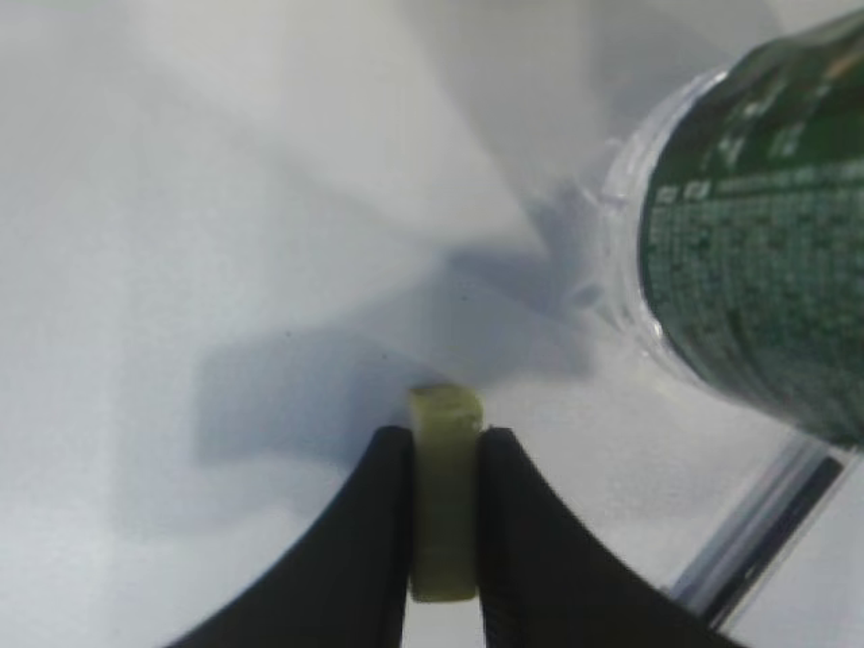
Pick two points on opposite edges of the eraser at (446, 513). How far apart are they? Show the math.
True size: about 3.7 cm
Edge pixels: (446, 384), (446, 602)
Size in pixels = 602 - 384 = 218 px
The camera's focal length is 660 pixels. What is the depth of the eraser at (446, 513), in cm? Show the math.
Distance = focal length * true size / size in pixels = 660 * 3.7 / 218 = 11.2 cm
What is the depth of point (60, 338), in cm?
12.0
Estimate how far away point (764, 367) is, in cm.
7.7
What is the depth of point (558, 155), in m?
0.128
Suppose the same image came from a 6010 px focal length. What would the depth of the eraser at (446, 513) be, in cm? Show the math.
Distance = focal length * true size / size in pixels = 6010 * 3.7 / 218 = 102.0 cm
